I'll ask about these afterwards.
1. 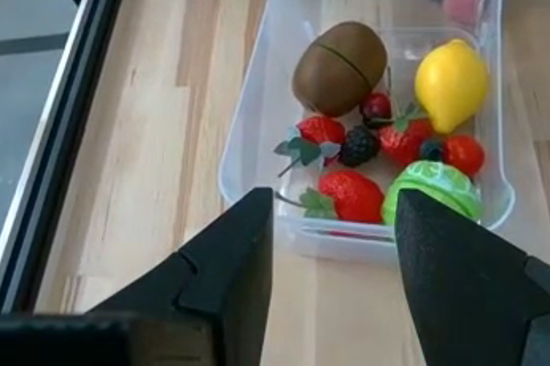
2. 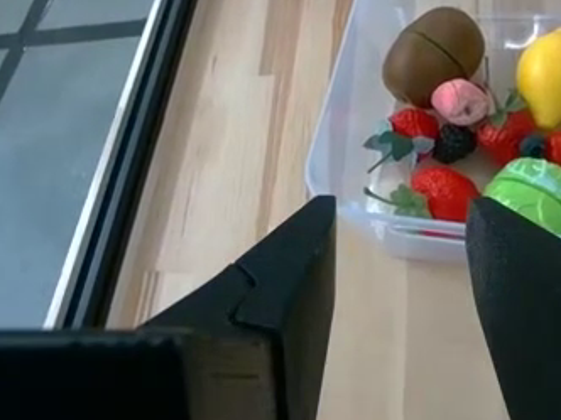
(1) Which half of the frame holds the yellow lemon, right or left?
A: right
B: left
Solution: A: right
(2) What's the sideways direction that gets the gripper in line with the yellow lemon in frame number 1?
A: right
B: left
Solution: A: right
